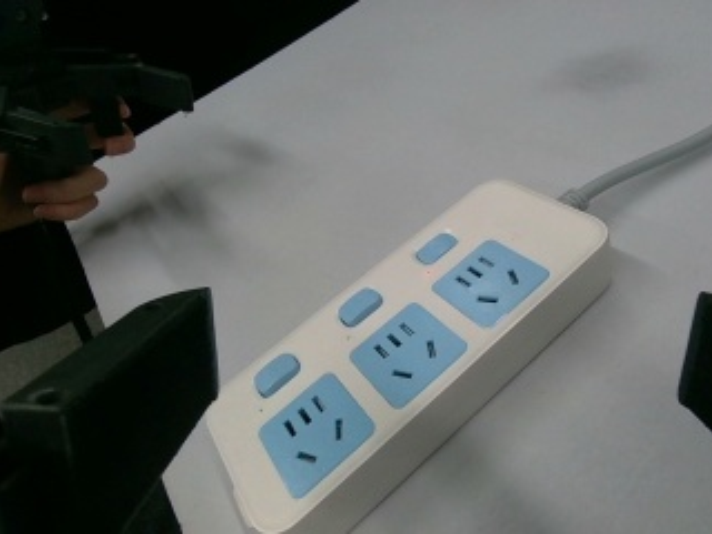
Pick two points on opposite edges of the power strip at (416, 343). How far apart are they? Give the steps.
True size ≈ 16.4 cm
Edge pixels: (237, 501), (570, 209)
Apparent size = √((570 - 237)² + (501 - 209)²) = 443 px
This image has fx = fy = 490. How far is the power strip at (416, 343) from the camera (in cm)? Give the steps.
Depth = focal length · true size / apparent size = 490 · 16.4 / 443 = 18.1 cm
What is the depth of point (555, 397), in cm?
17.8
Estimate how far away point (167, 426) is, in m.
0.073
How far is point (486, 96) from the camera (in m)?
0.344
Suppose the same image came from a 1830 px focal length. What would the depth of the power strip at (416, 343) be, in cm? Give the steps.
Depth = focal length · true size / apparent size = 1830 · 16.4 / 443 = 67.7 cm
